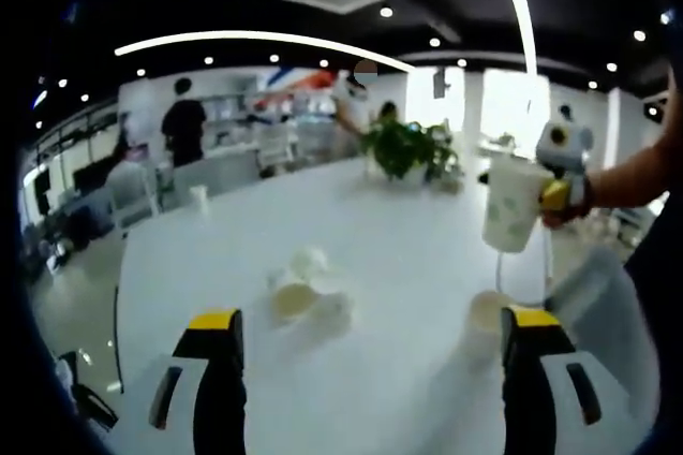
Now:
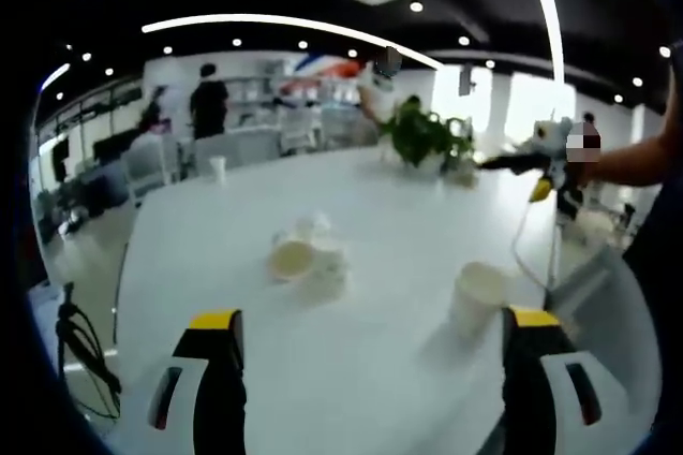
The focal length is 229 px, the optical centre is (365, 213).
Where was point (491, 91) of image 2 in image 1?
[465, 90]
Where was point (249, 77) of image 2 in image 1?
[223, 95]
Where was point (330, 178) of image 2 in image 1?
[315, 200]
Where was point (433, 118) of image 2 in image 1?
[414, 128]
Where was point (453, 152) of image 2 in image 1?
[435, 160]
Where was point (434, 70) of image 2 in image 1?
[406, 73]
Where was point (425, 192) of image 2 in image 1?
[412, 206]
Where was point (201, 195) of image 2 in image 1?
[185, 229]
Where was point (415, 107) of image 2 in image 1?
[393, 117]
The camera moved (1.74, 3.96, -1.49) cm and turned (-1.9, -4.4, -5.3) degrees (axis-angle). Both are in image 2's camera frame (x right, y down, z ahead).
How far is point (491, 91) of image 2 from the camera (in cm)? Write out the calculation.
Match in image 1: (465, 90)
Lens distortion: too large to triangulate
Depth by eye: about 432.8 cm
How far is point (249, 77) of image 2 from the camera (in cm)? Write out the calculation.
Match in image 1: (223, 95)
Lens distortion: too large to triangulate
Depth by eye: about 380.2 cm
